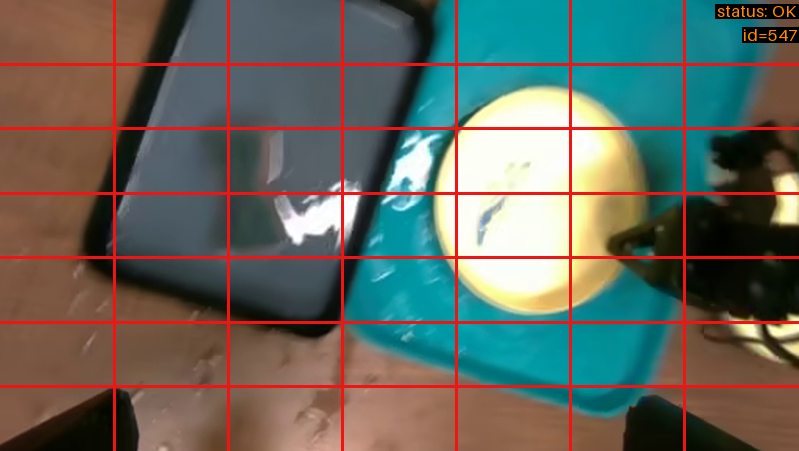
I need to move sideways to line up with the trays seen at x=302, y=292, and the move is 6.2 centimetres to the left.
